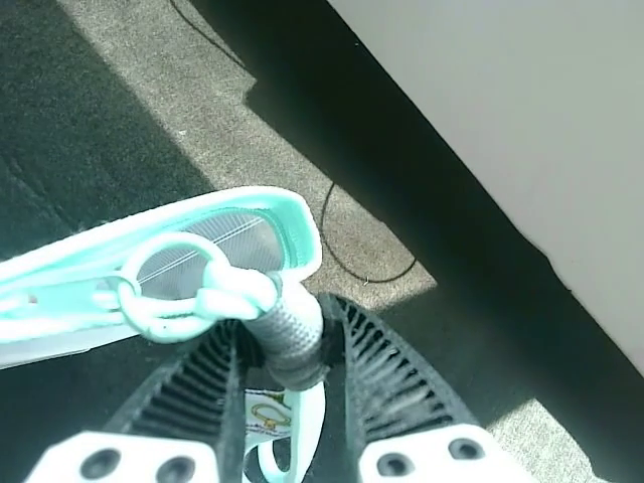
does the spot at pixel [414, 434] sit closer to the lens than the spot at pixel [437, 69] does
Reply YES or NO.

YES

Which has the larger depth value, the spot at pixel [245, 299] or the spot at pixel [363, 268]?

spot at pixel [363, 268]

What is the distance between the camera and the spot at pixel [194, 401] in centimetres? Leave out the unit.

9.1

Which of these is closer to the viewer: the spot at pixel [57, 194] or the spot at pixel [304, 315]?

spot at pixel [304, 315]

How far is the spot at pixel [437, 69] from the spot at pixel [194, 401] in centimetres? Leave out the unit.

33.5

